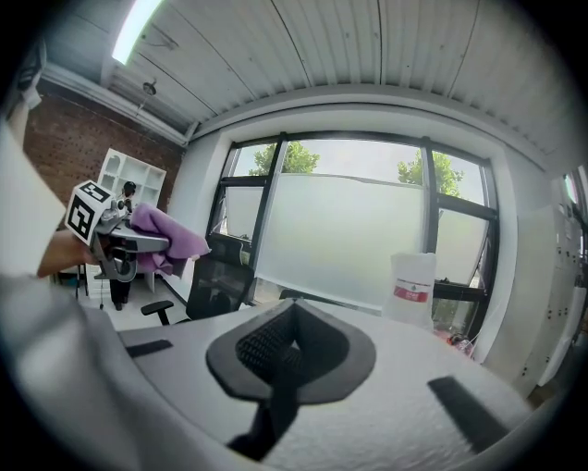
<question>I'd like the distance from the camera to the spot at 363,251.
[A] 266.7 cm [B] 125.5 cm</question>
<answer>B</answer>
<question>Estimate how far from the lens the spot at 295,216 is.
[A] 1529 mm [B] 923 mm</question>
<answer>A</answer>
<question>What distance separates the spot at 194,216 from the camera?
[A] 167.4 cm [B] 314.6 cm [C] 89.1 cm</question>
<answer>A</answer>
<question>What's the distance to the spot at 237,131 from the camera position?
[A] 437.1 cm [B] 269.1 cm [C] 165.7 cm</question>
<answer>C</answer>
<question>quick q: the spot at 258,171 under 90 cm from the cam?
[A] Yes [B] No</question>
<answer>B</answer>
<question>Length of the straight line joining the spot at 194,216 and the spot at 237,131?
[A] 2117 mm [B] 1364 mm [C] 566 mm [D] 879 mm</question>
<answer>B</answer>
